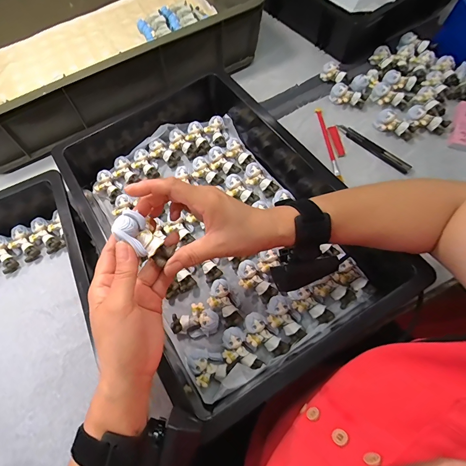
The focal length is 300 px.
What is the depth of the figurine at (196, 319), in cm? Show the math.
Edges: (170, 322), (219, 322)
Actual size parallel to the image plane ≈ 6.8 cm
Apparent size = 219 − 170 = 49 px
Distance from the camera = focal length × actual size ÷ apparent size = 300 × 6.8 ÷ 49 = 41.6 cm
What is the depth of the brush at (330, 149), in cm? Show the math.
Edges: (318, 108), (339, 179)
Actual size parallel to the image plane ≈ 13.5 cm
Apparent size = √((339 − 318)² + (179 − 108)²) = 74 px
Distance from the camera = focal length × actual size ÷ apparent size = 300 × 13.5 ÷ 74 = 54.7 cm
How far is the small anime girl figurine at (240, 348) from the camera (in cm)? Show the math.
Edges: (228, 328), (255, 369)
Actual size parallel to the image plane ≈ 6.4 cm
Apparent size = √((255 − 228)² + (369 − 328)²) = 49 px
Distance from the camera = focal length × actual size ÷ apparent size = 300 × 6.4 ÷ 49 = 39.2 cm
